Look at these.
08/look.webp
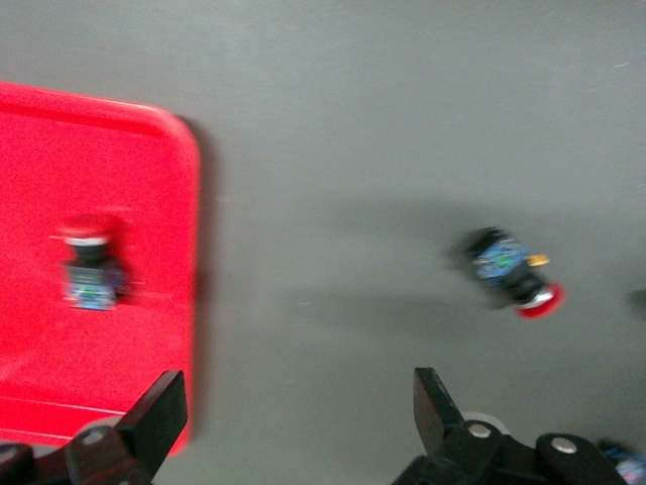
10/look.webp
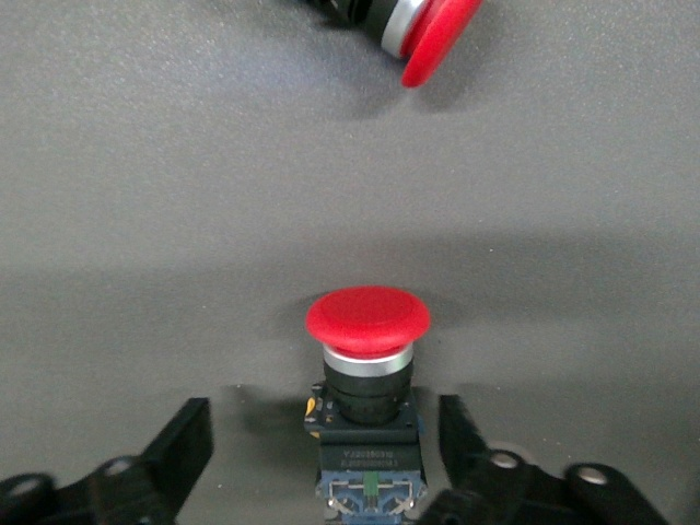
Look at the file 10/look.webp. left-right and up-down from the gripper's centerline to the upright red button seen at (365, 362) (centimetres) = right by 1.4, up by 3.7
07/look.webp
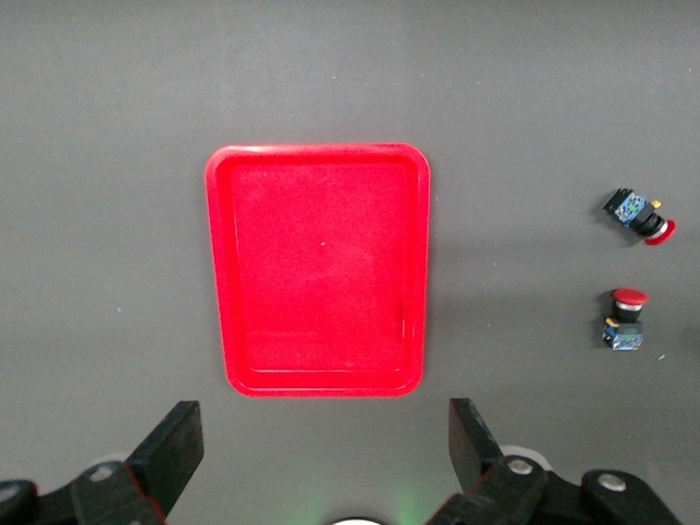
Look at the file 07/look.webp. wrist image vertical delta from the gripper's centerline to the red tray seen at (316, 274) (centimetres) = up by 1.7
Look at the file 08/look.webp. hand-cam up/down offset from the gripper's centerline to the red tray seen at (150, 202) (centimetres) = up by 8.5
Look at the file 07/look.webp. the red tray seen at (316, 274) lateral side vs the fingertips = left
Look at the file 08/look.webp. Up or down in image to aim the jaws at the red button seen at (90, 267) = up
